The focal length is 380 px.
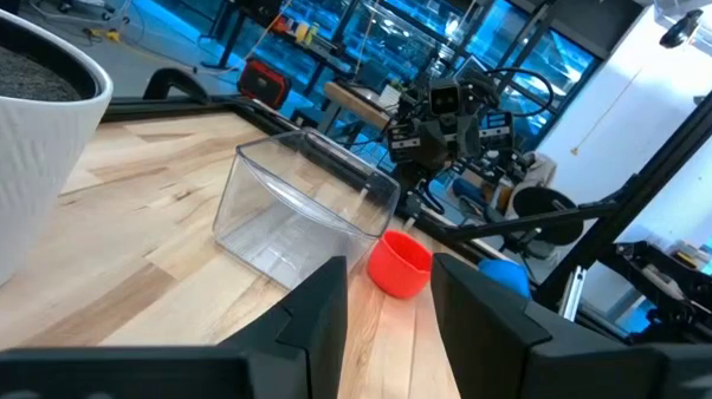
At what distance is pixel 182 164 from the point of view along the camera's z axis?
0.484m

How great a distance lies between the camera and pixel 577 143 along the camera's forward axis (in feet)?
11.192

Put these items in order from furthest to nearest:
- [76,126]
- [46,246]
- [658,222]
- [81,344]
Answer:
[658,222]
[46,246]
[81,344]
[76,126]

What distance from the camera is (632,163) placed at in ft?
11.001

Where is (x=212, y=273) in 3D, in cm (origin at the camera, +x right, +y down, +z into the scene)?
(-13.0, 6.7, 34.4)

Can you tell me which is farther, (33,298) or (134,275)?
(134,275)

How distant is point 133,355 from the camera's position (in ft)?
0.114

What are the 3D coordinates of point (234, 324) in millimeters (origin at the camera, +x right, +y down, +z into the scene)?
(-98, 101, 308)

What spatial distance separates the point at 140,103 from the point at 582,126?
369.7 cm

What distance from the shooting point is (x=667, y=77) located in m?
3.171

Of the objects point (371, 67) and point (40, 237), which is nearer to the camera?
point (40, 237)

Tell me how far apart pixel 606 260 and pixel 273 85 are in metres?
3.138

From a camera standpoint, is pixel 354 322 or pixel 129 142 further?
pixel 129 142

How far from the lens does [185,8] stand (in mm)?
3659

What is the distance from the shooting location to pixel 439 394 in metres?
0.372

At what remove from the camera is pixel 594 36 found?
3.228 m

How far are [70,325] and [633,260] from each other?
81.3 centimetres

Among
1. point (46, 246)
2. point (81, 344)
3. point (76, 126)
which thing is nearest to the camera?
point (76, 126)

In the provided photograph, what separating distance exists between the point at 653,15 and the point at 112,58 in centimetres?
414.1

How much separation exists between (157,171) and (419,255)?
1.128ft

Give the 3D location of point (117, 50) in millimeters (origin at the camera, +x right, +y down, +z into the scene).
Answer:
(-1866, -1170, 2972)

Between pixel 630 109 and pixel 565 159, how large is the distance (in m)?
0.649

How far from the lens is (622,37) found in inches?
125.62
